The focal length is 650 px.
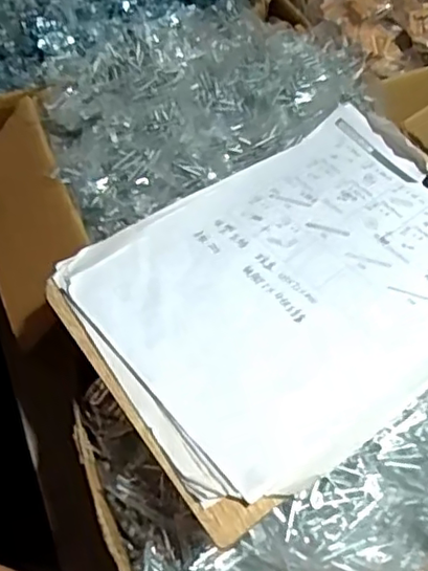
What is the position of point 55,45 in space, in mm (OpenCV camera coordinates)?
(-159, -244, 657)

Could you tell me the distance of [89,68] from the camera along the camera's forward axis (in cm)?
63.3

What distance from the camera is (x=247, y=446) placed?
38.5 centimetres

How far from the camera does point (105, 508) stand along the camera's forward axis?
1.473 feet

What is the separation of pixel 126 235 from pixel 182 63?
0.783ft

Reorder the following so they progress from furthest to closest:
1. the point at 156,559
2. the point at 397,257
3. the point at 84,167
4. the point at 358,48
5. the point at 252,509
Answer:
the point at 358,48 → the point at 84,167 → the point at 397,257 → the point at 156,559 → the point at 252,509

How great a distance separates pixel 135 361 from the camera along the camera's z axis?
1.407ft

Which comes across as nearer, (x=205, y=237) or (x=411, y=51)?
(x=205, y=237)

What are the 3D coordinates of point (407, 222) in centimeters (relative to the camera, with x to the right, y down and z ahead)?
(15.0, -4.9, 48.7)

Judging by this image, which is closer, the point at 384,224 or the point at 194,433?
the point at 194,433

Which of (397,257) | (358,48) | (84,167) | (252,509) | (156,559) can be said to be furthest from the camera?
(358,48)

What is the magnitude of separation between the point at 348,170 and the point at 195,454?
26.6 cm

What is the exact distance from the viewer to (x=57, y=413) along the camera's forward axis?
573mm

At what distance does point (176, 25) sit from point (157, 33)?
2.3 cm

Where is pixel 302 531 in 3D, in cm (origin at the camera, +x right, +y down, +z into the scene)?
(5.5, 14.8, 40.2)

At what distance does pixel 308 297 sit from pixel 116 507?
19.1 cm

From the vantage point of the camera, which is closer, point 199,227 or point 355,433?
point 355,433

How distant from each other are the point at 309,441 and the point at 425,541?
0.108 metres

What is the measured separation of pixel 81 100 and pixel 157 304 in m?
0.273

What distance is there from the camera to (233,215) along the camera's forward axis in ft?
1.639

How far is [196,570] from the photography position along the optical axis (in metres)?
0.412

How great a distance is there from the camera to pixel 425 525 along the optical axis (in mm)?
414

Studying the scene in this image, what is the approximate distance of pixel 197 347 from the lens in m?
0.434
